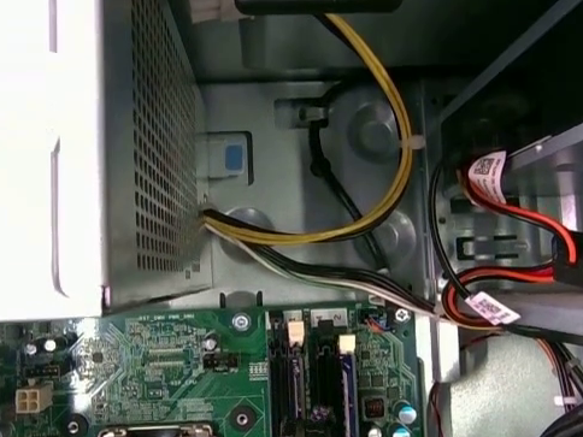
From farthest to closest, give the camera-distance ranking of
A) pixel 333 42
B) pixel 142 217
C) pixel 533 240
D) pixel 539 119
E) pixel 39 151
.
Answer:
1. pixel 533 240
2. pixel 333 42
3. pixel 539 119
4. pixel 142 217
5. pixel 39 151

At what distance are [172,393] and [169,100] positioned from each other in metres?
0.132

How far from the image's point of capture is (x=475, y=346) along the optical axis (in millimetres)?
233

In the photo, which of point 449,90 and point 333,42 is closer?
point 333,42

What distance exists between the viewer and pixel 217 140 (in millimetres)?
233

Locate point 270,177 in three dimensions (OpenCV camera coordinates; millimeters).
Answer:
(-10, -20, 232)

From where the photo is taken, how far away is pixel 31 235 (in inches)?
2.90

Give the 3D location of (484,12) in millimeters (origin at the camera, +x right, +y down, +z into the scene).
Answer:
(69, -74, 177)

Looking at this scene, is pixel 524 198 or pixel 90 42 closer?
pixel 90 42

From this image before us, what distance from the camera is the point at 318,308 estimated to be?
8.46 inches

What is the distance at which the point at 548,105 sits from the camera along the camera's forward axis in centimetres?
14.7

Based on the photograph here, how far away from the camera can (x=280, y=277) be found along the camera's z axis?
0.225m

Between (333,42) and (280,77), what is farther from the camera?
(280,77)

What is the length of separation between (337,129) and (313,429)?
14.5cm

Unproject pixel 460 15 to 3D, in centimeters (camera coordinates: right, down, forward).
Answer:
(6.1, -7.3, 17.7)

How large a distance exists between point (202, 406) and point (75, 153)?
162 mm

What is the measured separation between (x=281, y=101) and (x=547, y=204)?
13.8cm

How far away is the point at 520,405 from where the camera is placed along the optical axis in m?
0.232

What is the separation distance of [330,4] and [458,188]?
0.498 ft

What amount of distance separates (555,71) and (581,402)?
4.87 inches

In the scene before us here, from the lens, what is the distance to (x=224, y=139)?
233mm

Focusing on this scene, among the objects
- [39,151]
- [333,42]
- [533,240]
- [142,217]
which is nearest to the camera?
[39,151]

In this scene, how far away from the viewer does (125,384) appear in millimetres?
206
